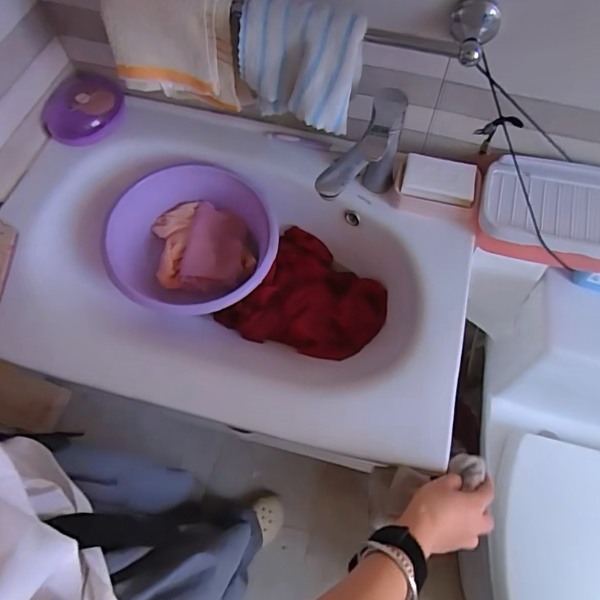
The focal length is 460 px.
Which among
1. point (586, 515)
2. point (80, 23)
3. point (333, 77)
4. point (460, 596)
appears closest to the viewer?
point (333, 77)

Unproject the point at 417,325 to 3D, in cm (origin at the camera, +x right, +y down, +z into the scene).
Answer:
(17.0, 3.5, 65.7)

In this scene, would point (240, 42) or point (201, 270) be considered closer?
point (240, 42)

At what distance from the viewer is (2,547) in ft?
0.791

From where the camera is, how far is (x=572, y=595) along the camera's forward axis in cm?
87.0

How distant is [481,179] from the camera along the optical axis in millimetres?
660

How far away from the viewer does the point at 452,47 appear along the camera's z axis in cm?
48.3

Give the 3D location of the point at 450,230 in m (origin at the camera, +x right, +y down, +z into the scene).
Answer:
(0.226, -0.106, 0.671)

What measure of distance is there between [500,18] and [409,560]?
0.569 m

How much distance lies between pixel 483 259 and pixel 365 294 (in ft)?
0.969

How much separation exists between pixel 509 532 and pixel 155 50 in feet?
3.342

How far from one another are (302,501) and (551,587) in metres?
0.598

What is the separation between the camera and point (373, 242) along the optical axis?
0.734 meters

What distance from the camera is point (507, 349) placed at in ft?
3.253

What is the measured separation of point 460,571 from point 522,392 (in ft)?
1.766

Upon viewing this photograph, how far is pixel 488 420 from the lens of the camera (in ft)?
3.334

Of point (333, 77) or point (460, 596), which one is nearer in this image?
point (333, 77)

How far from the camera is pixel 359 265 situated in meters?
0.785

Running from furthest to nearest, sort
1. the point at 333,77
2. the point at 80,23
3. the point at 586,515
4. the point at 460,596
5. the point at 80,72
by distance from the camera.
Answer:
the point at 460,596, the point at 586,515, the point at 80,72, the point at 80,23, the point at 333,77

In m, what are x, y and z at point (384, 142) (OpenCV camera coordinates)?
(0.110, -0.206, 0.577)

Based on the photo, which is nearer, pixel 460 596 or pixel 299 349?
pixel 299 349

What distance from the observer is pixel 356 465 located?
1074mm

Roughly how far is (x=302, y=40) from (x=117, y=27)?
0.775 ft
